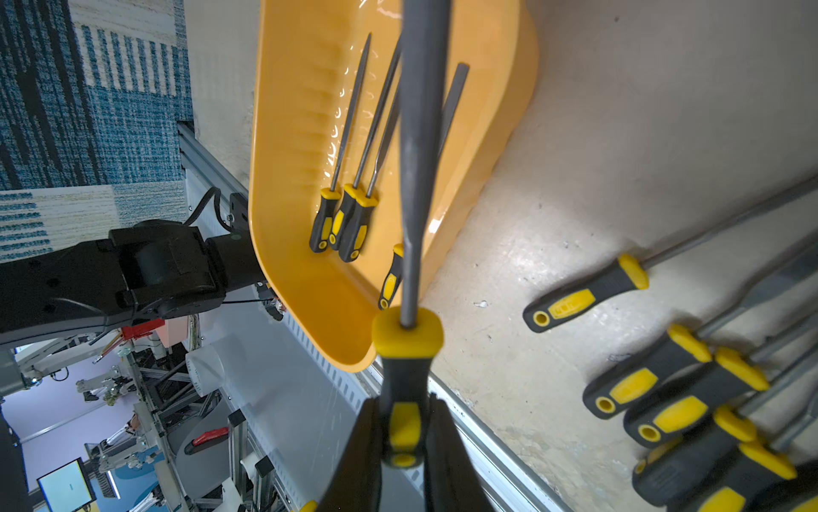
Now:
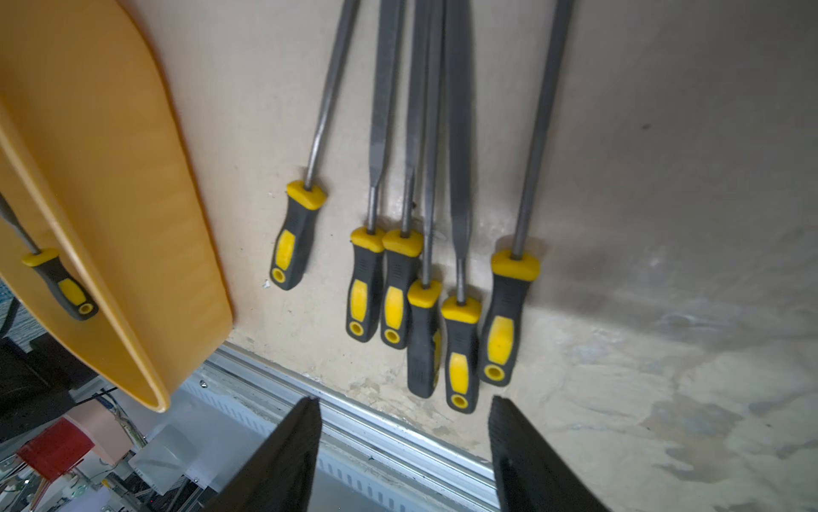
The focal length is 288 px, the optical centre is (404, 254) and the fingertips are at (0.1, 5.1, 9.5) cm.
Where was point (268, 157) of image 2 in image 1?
[593, 216]
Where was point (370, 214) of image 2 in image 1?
[715, 324]
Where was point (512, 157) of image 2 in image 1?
out of view
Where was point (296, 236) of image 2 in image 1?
[596, 299]
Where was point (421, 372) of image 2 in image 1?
[676, 486]
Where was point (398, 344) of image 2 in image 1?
[651, 443]
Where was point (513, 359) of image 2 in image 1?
out of view
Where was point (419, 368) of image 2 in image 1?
[677, 482]
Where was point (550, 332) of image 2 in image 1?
out of view
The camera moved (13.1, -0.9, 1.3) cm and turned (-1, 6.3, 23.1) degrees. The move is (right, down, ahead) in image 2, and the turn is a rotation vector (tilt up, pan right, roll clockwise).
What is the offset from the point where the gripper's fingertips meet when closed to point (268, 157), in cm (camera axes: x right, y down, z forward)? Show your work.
Same point in image 1: (593, 216)
Lens distortion: small
Corrected for the turn = (593, 216) rotated by (1, -6.3, -23.1) degrees = (523, 152)
Disparity in x = 523 − 268 = 255 px
Pixels from centre = 523 − 404 = 119 px
Depth = (focal length × move right − pixels from centre × move ahead) / disparity = (288 × 13.1 − 119 × 1.3) / 255 = (3772.8 − 154.7) / 255 = 3618.1 / 255 = 14.2 cm
Right of the camera ≈ -6.7 cm
Down from the camera ≈ -4.4 cm
Offset = (right, down, depth) − fingertips = (-6.7, -4.4, 14.2) − (0.1, 5.1, 9.5) = (-6.8, -9.5, 4.7) cm
Between the fingers? no
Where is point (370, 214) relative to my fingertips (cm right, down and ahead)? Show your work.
Same point in image 1: (715, 324)
Lens distortion: small
Corrected for the turn = (715, 324) rotated by (1, -6.3, -23.1) degrees = (655, 204)
Disparity in x = 655 − 370 = 285 px
Pixels from centre = 655 − 404 = 251 px
Depth = (focal length × move right − pixels from centre × move ahead) / disparity = (288 × 13.1 − 251 × 1.3) / 285 = (3772.8 − 326.3) / 285 = 3446.5 / 285 = 12.1 cm
Right of the camera = (x − centre x) × depth / focal length = (370 − 404) × 12.1 / 288 = -1.4 cm
Down from the camera = (y − centre y) × depth / focal length = (214 − 254) × 12.1 / 288 = -1.7 cm
Offset = (right, down, depth) − fingertips = (-1.4, -1.7, 12.1) − (0.1, 5.1, 9.5) = (-1.5, -6.8, 2.6) cm
Between the fingers? no
